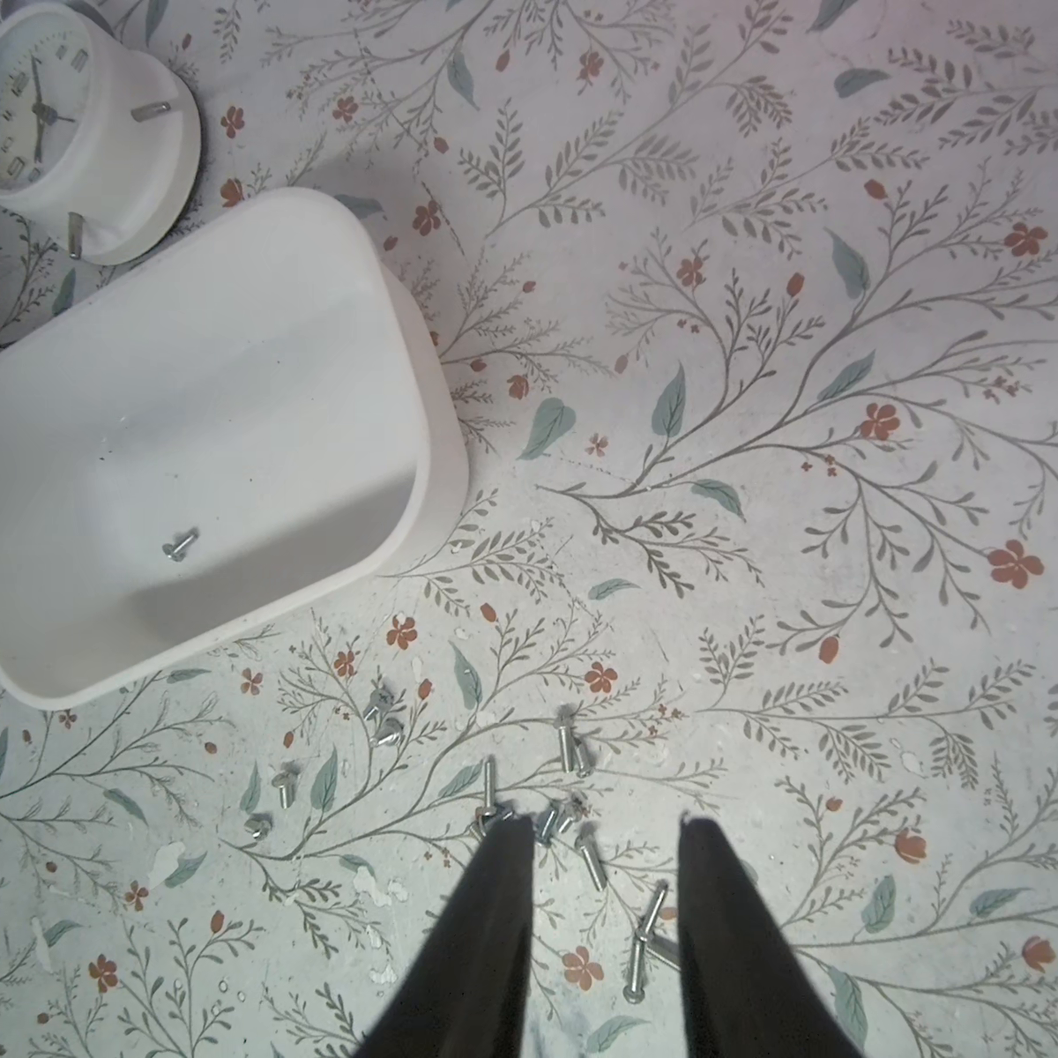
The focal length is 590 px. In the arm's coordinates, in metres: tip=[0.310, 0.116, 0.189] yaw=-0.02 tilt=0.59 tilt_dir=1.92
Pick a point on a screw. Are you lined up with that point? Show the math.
Screw: pixel (636, 964)
Where the gripper would land: (699, 673)
Offset right in the picture ≈ -0.030 m
Offset up in the picture ≈ -0.122 m
Picture right, in the arm's axes = (cos(yaw), sin(yaw)) = (cos(-0.02), sin(-0.02)) = (1.000, -0.020)
Picture up, in the arm's axes = (-sin(yaw), cos(yaw)) = (0.020, 1.000)
Move = offset right × picture right + offset up × picture up = -0.030 × (1.000, -0.020) + (-0.122) × (0.020, 1.000) = (-0.032, -0.121) m
Target = tip + move = (0.310, 0.116) + (-0.032, -0.121) = (0.278, -0.005) m
Length of the move = √((-0.032)² + (-0.121)²) = 0.125 m
Lined up (within 0.02 m)? 0.125 ≥ 0.02, so no
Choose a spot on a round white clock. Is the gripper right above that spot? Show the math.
Round white clock: pixel (71, 130)
Where the gripper would land: (699, 673)
Offset right in the picture ≈ -0.316 m
Offset up in the picture ≈ 0.254 m
Picture right, in the arm's axes = (cos(yaw), sin(yaw)) = (cos(-0.02), sin(-0.02)) = (1.000, -0.020)
Picture up, in the arm's axes = (-sin(yaw), cos(yaw)) = (0.020, 1.000)
Move = offset right × picture right + offset up × picture up = -0.316 × (1.000, -0.020) + 0.254 × (0.020, 1.000) = (-0.311, 0.260) m
Target = tip + move = (0.310, 0.116) + (-0.311, 0.260) = (-0.001, 0.376) m
Length of the move = √((-0.311)² + 0.260²) = 0.405 m
Lined up (within 0.02 m)? 0.405 ≥ 0.02, so no
